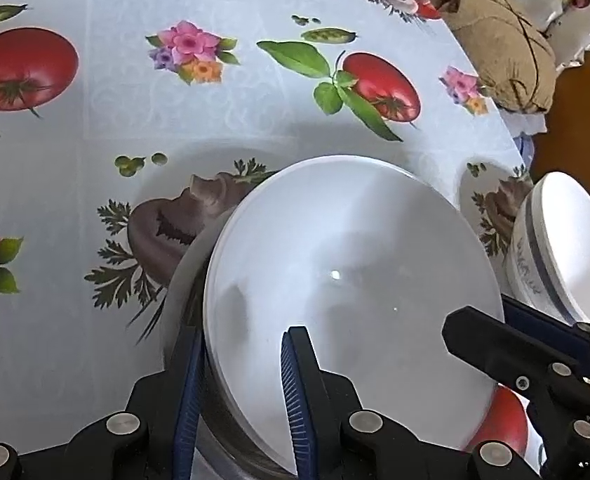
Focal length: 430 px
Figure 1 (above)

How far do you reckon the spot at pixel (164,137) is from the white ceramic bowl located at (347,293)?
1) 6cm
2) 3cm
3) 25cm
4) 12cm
4)
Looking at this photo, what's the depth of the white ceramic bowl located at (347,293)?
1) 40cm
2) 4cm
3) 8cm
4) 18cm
4)
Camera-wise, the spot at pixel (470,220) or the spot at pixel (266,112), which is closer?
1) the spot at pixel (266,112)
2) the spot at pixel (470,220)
1)
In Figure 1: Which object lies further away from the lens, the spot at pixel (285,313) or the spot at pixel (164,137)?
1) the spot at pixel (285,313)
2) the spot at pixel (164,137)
2)
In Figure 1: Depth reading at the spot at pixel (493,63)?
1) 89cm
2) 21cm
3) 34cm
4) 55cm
4)
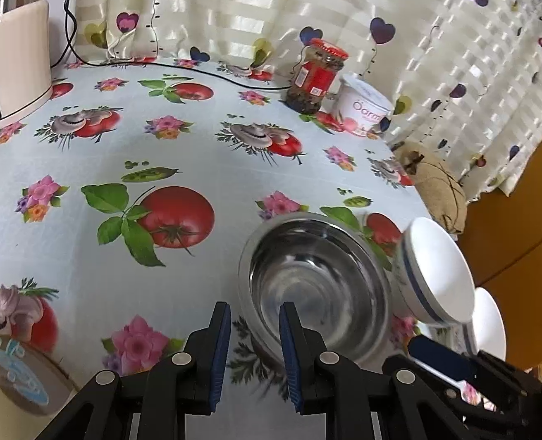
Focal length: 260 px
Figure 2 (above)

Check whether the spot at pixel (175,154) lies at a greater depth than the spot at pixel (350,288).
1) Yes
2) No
1)
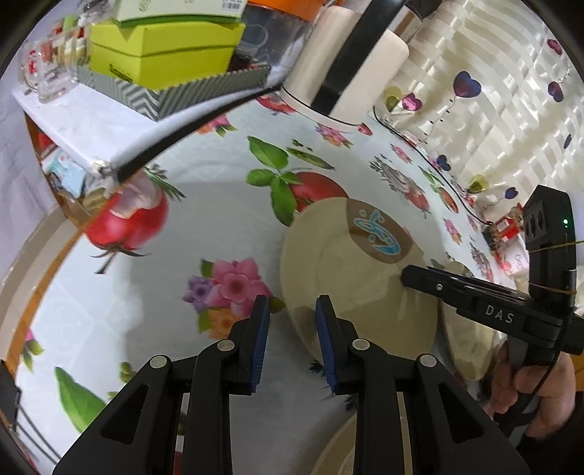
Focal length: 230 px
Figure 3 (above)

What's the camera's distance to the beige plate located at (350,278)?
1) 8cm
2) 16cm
2)
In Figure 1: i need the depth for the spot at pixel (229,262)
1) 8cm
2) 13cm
2)
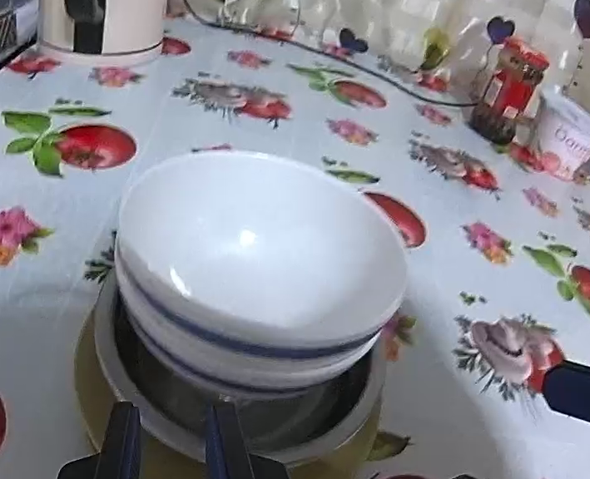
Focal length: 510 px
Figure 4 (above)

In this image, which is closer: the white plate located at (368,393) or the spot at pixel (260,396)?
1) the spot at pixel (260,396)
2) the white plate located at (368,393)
1)
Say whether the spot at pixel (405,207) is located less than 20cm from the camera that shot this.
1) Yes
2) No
2)
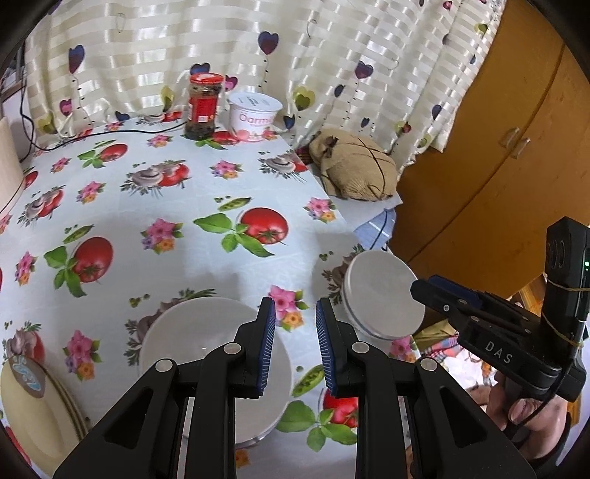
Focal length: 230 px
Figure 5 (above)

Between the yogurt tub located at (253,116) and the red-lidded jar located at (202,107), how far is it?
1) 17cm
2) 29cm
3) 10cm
3)
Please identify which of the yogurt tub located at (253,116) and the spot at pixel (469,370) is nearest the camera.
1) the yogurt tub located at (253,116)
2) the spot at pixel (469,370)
1)
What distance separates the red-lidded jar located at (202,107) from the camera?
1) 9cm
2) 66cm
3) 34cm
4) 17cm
3)
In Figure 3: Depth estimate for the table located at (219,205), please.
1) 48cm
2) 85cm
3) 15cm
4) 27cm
3)
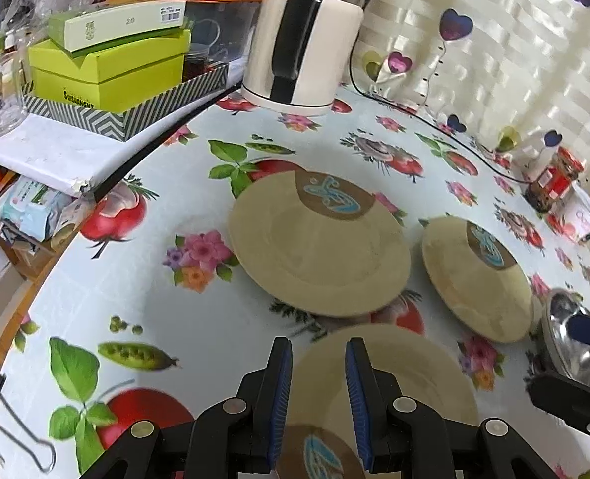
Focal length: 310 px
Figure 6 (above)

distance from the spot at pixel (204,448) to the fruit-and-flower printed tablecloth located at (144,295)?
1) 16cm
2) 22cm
1)
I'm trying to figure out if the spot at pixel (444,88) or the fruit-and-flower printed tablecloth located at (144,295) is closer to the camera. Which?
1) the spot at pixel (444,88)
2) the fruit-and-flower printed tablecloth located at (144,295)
2)
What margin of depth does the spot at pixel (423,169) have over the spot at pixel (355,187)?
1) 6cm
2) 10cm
2)
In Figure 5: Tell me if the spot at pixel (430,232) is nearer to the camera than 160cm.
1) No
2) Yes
2)
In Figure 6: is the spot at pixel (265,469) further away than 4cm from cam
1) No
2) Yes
2)
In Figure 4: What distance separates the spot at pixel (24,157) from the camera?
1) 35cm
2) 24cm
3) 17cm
1)
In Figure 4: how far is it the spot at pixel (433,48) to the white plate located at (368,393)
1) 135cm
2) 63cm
2)
